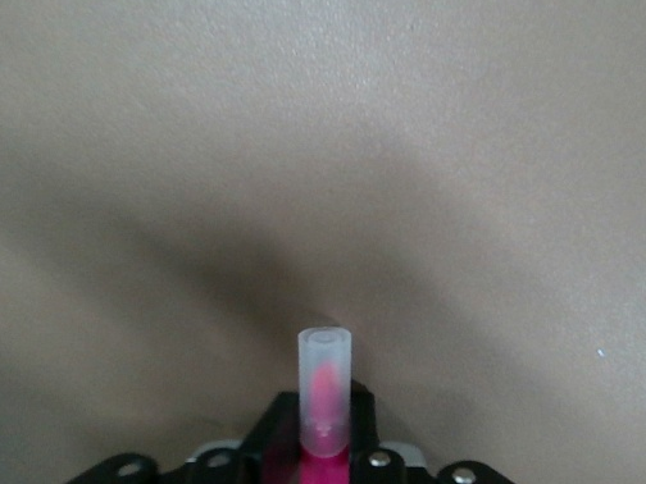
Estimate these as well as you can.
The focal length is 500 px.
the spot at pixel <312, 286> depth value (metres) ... 0.143
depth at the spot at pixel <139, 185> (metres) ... 0.134
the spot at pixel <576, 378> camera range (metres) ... 0.153
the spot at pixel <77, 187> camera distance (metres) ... 0.134
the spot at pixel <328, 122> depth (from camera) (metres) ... 0.130
